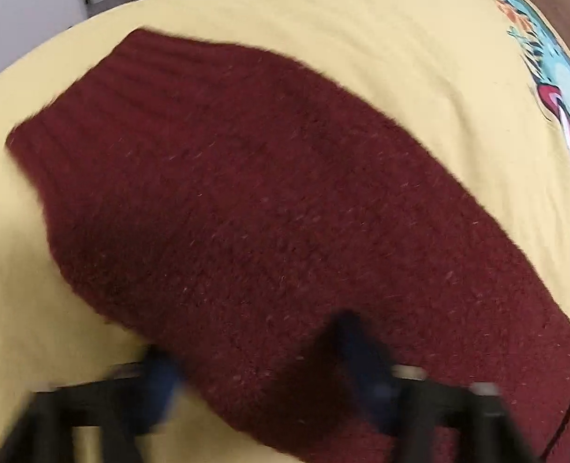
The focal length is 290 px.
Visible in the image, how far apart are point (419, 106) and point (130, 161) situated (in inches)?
7.21

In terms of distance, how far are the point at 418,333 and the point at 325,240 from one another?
0.067 m

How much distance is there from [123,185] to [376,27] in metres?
0.222

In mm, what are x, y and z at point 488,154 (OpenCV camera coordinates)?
(164, -62, 185)

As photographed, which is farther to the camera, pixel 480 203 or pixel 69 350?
pixel 480 203

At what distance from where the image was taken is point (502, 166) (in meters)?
0.188

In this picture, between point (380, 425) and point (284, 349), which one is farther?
point (284, 349)

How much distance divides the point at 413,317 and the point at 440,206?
66 mm

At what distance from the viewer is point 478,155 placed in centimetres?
18.0

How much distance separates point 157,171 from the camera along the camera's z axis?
0.409 ft

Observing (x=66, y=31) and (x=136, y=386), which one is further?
(x=66, y=31)

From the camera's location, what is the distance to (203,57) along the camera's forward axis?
148 millimetres

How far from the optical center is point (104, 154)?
0.404 ft

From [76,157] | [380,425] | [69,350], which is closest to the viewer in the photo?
[380,425]

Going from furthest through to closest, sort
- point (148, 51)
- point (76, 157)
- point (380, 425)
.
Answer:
point (148, 51), point (76, 157), point (380, 425)

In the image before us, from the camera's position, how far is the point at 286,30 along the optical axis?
0.164 meters

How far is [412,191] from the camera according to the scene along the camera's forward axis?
0.146 m

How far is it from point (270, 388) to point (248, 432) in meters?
0.024

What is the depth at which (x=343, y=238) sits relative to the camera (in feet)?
0.429

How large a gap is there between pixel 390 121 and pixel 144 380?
175 mm

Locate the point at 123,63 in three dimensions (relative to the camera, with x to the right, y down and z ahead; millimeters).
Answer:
(-102, -110, 142)

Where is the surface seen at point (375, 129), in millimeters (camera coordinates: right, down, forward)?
(51, -57, 151)

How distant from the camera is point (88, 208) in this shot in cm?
11.3
